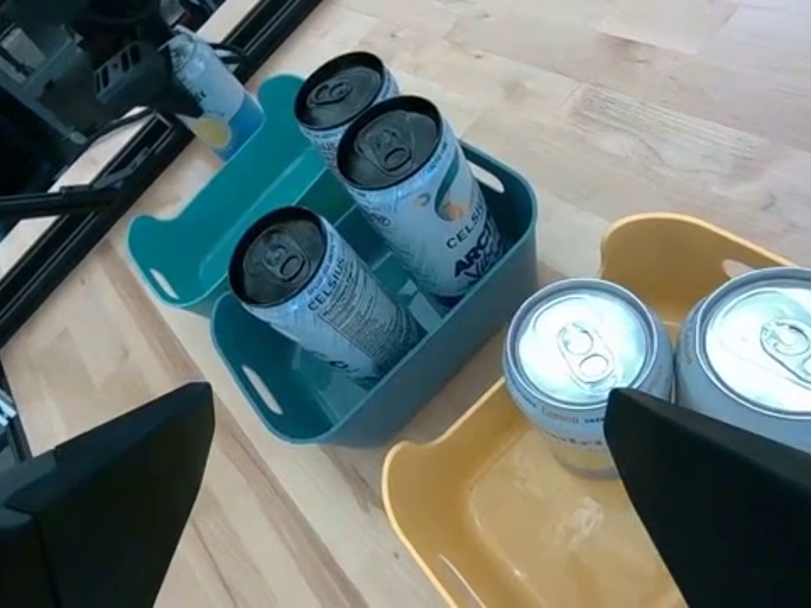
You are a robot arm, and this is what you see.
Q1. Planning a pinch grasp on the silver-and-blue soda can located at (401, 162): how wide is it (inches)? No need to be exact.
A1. Approx. 2 inches

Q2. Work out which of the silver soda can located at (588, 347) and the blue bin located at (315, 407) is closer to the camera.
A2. The silver soda can

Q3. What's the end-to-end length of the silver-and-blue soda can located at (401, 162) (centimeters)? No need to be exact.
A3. Approx. 11 centimeters

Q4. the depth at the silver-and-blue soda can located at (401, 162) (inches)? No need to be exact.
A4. Approx. 10 inches

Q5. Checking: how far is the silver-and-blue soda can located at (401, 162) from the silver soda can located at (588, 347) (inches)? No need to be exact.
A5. Approx. 4 inches

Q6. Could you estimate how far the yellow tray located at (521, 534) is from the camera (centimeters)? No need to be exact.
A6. Approx. 30 centimeters

